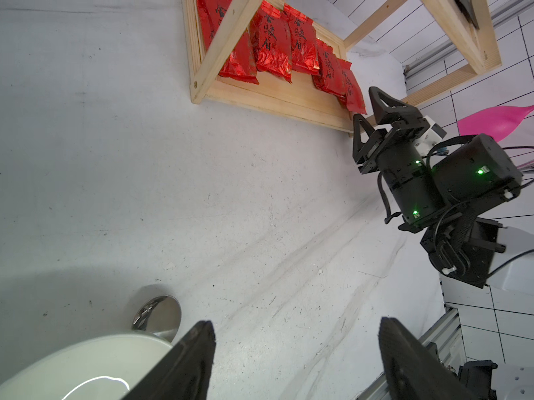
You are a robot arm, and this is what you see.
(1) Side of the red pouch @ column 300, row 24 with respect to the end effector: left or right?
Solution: right
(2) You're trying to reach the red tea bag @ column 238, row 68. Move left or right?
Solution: Left, judging by the image.
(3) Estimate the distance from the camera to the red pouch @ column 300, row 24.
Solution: Estimated at 32.8 centimeters.
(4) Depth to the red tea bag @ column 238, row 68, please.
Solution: Depth: 25.7 centimeters.
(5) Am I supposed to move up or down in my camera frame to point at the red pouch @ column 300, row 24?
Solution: That's a move up.
